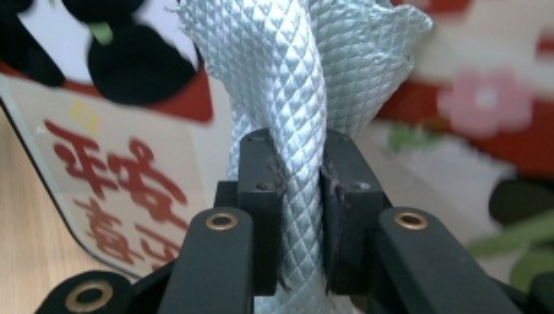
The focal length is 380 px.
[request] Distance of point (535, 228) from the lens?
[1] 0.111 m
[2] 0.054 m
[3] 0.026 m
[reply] 1
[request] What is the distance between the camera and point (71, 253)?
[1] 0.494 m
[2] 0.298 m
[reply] 2
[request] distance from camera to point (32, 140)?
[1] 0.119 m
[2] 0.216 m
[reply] 2
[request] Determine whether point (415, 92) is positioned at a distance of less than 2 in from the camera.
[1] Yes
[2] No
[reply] 2
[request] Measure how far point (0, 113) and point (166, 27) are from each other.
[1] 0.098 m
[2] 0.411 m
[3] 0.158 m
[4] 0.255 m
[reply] 2
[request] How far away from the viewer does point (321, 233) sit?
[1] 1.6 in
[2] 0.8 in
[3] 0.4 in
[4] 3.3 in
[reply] 4
